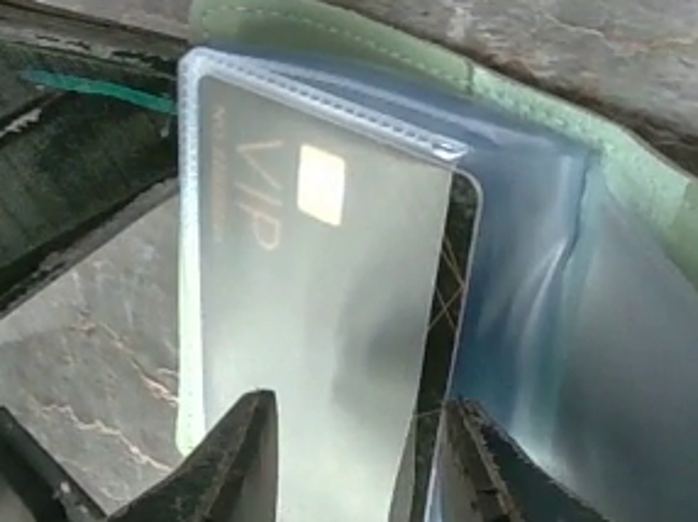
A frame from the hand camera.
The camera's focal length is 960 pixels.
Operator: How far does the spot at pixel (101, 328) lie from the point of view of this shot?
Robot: Close to 26.1 centimetres.
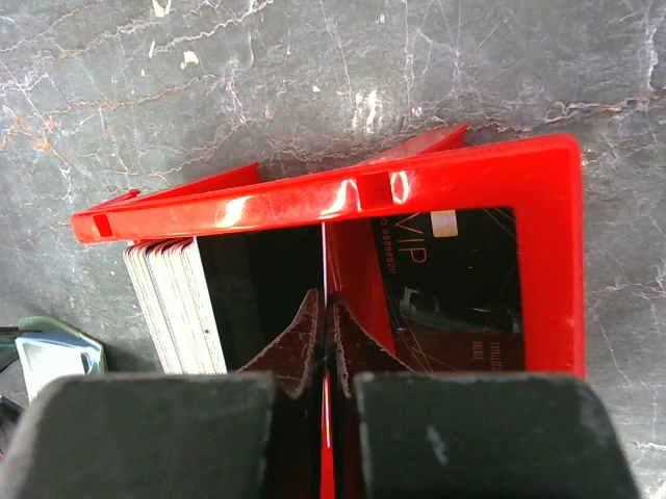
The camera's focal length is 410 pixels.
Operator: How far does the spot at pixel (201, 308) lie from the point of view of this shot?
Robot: Close to 14.8 centimetres.
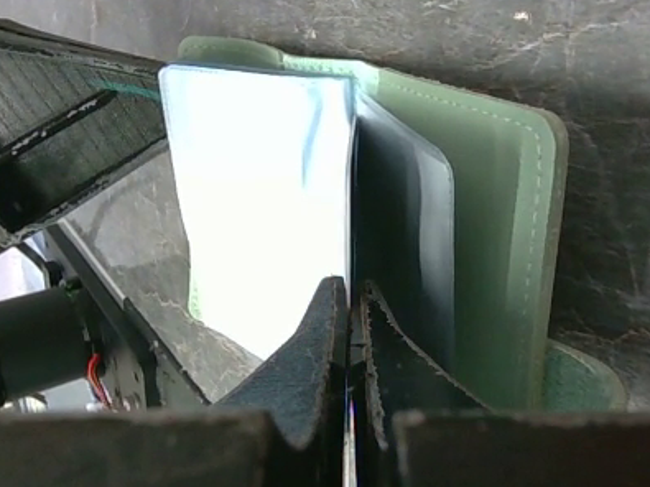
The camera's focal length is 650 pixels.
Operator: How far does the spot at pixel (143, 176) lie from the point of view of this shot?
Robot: Close to 31.5 centimetres.
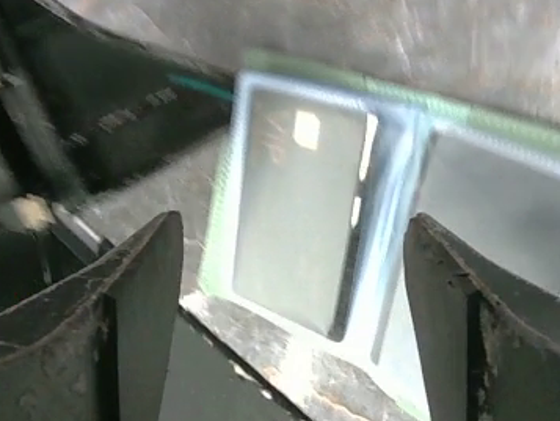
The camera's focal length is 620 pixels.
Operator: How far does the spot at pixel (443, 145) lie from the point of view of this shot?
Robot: Close to 19.0 centimetres.
